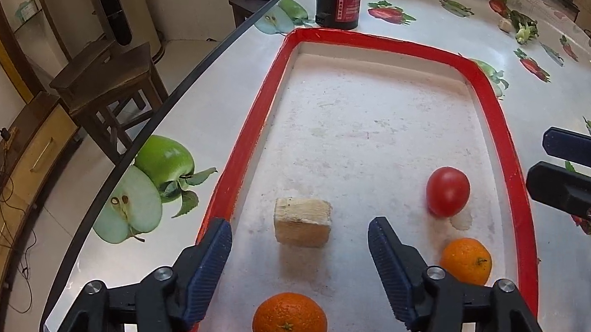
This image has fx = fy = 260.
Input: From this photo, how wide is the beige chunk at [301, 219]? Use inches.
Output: 1.2 in
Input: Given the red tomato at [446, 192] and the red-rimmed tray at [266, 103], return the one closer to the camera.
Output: the red tomato
